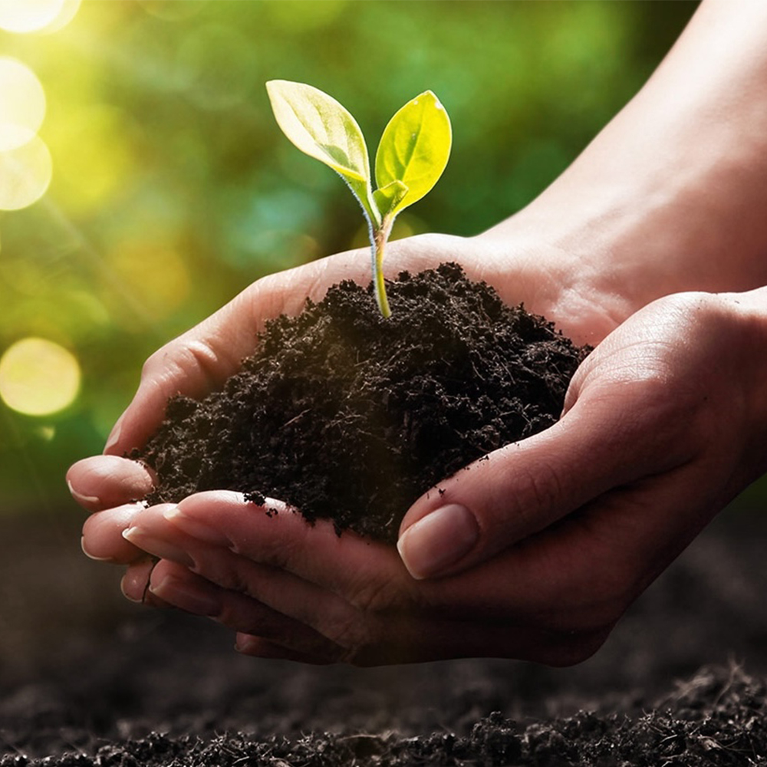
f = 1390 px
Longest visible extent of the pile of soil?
About 11.9 centimetres
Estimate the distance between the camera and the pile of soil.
About 34.6 centimetres
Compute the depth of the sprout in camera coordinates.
About 35.6 centimetres
